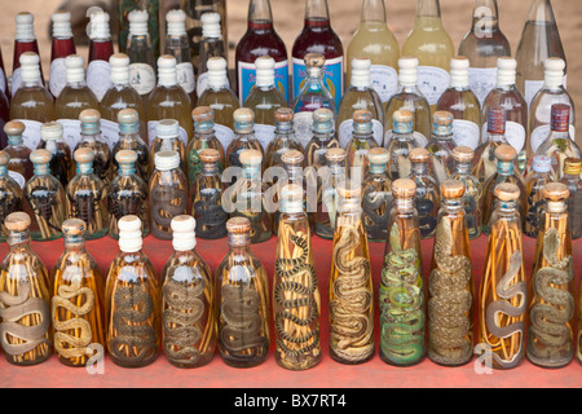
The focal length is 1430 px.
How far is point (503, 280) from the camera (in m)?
1.666
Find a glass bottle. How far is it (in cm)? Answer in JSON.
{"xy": [503, 286], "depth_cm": 166.8}
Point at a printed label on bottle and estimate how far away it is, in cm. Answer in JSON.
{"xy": [327, 78], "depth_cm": 204.0}
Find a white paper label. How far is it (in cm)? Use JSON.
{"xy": [349, 132], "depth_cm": 192.5}
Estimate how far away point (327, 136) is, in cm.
182.5
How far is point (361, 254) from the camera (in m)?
1.680
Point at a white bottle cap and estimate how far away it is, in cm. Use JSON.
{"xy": [184, 233], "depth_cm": 165.9}
